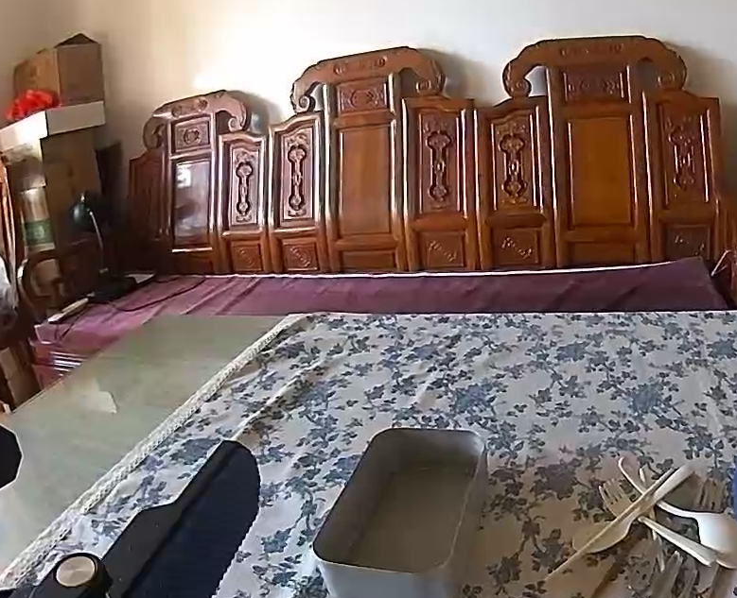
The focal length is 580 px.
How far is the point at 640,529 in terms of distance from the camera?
0.472 m

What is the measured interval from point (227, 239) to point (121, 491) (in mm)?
1451

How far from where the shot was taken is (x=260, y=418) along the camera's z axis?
79.9 centimetres

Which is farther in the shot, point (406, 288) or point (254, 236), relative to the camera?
point (254, 236)

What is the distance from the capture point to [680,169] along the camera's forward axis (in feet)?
4.603

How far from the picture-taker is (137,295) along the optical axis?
1938 millimetres

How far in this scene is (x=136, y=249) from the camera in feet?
7.304

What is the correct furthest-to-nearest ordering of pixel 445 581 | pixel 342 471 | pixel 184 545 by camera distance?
pixel 342 471 > pixel 445 581 > pixel 184 545

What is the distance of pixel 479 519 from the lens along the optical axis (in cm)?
52.8

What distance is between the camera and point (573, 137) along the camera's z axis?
1.519 m

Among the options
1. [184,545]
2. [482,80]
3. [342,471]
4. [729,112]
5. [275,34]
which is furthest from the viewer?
[275,34]

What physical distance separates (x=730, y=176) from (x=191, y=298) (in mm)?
1688

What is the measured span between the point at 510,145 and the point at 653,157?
41.2 cm

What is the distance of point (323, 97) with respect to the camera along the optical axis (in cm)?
182.7

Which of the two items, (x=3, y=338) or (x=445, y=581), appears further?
(x=3, y=338)

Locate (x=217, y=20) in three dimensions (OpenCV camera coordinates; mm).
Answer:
(-603, -1005, 1936)

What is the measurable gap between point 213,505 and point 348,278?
167.1 centimetres

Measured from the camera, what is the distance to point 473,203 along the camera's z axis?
1664mm

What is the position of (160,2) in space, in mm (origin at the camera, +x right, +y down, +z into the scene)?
(-885, -1145, 2008)

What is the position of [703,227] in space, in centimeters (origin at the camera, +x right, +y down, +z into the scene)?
(90.6, -19.9, 139.6)

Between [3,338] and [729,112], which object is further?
[3,338]

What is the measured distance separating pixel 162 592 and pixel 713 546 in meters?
0.478

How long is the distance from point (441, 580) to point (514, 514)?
5.62 inches
